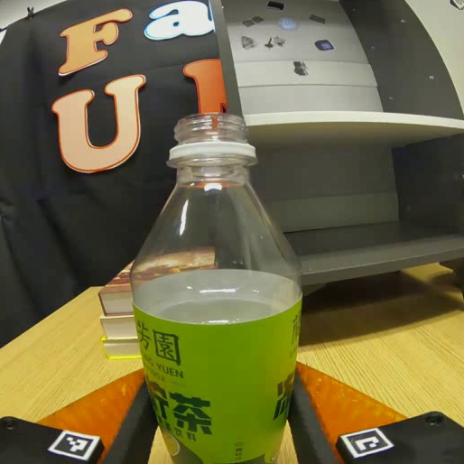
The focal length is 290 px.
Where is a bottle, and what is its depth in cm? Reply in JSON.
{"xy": [216, 305], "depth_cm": 8.4}
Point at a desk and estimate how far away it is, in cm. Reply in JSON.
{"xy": [439, 358], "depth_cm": 24.9}
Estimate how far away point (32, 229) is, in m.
0.79
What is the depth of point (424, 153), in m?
0.42
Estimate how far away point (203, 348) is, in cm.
8.1
